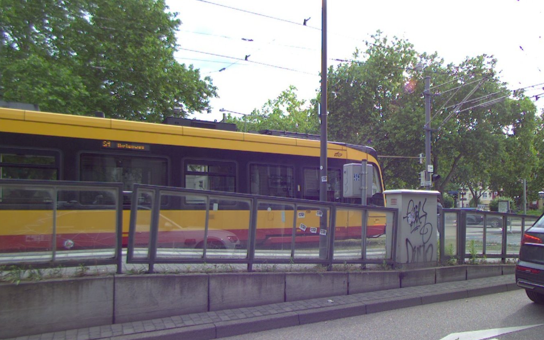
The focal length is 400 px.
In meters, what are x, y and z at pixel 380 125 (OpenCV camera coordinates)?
(12.09, -4.72, 43.61)

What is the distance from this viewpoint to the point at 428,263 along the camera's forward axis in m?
6.36

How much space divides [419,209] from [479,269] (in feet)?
5.52

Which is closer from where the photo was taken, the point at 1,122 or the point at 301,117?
the point at 1,122

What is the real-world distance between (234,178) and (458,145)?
136 ft

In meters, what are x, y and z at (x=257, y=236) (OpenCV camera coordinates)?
(-0.40, 1.83, 11.40)

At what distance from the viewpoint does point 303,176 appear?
48.7 feet

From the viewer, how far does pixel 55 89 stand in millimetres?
24960

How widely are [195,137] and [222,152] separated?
0.78 metres

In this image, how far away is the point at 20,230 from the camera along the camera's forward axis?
913 centimetres

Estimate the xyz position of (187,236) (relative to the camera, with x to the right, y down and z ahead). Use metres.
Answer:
(-2.18, 1.67, 10.56)

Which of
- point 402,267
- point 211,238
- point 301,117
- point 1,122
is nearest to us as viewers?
point 402,267

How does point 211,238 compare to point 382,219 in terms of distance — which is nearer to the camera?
point 382,219

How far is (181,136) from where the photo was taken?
35.2 feet

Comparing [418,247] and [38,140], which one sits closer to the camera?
[418,247]

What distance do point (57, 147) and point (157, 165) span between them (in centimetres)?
346

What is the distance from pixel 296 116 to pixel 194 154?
45.7 metres

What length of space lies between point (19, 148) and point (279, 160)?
6191mm

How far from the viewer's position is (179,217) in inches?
412

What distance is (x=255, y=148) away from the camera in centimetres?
1150

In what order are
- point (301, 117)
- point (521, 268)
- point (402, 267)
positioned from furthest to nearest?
point (301, 117)
point (402, 267)
point (521, 268)

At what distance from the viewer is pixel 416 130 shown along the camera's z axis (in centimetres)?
3770

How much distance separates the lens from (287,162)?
39.0 feet
